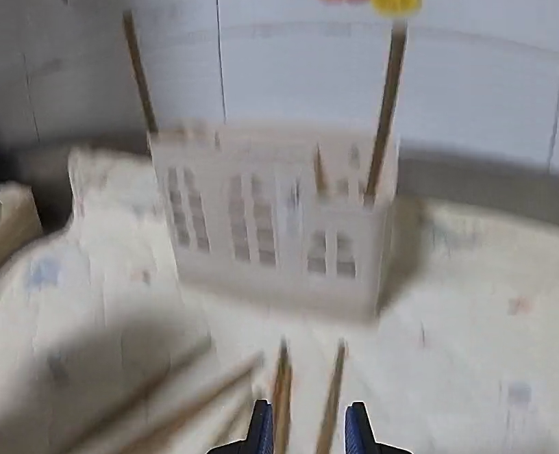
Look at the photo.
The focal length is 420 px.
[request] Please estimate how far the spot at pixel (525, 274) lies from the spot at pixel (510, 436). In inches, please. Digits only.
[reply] 6.9
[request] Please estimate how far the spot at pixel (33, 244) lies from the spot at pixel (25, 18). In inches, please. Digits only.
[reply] 13.0
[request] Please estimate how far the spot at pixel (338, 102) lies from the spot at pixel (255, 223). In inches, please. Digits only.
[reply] 6.4
